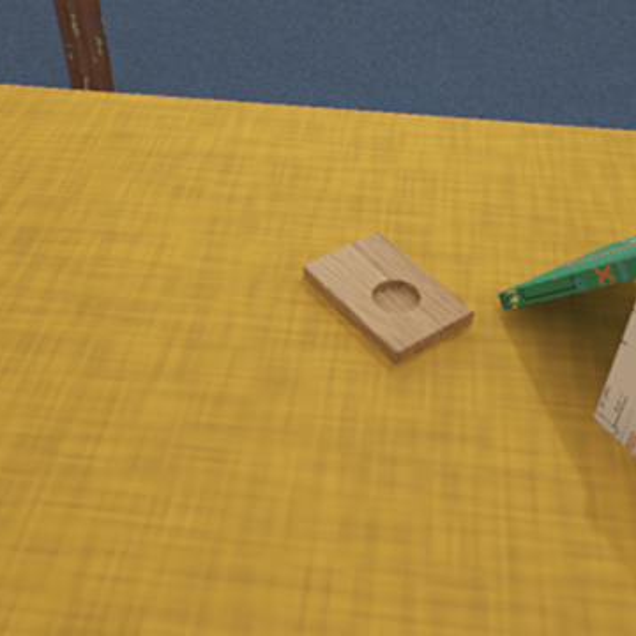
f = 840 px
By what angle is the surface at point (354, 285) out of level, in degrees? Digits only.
0
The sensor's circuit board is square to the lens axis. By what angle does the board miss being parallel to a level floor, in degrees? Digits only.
46
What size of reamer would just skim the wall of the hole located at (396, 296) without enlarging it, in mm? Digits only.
25
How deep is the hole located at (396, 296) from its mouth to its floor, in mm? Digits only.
6
